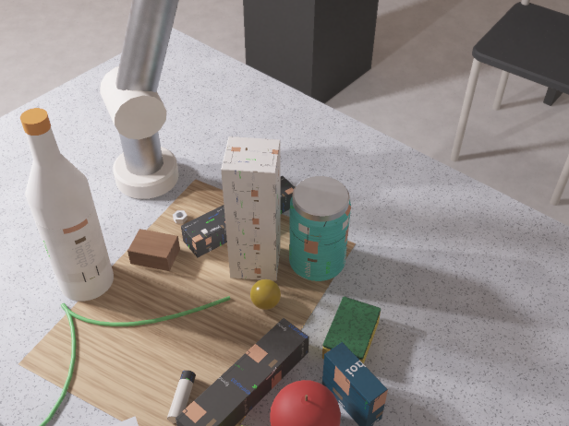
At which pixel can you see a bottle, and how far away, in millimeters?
[65,214], 857 millimeters

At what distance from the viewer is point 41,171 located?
828mm

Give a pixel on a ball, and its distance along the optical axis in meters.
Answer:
[265, 294], 0.940 meters

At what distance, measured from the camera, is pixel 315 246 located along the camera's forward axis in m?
0.943

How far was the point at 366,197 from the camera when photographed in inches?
44.42

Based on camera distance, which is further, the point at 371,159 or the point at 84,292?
the point at 371,159

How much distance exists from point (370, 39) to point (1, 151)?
1.823 m

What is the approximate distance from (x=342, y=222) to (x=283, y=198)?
0.583ft

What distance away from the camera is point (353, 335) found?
2.948 feet

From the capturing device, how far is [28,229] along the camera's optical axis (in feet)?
3.535

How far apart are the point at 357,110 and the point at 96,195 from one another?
1.667 meters

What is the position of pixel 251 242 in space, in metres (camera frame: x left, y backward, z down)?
(0.045, -0.946, 0.040)

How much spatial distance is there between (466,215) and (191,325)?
1.564 feet

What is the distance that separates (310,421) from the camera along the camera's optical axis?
77.5cm

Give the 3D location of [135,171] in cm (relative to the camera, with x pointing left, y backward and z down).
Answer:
(24.0, -110.6, -6.8)

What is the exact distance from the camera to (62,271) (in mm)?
936

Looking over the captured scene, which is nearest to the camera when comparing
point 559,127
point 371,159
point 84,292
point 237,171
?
point 237,171

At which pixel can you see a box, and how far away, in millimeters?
(252, 207), 896 millimeters

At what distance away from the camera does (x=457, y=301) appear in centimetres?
98.1
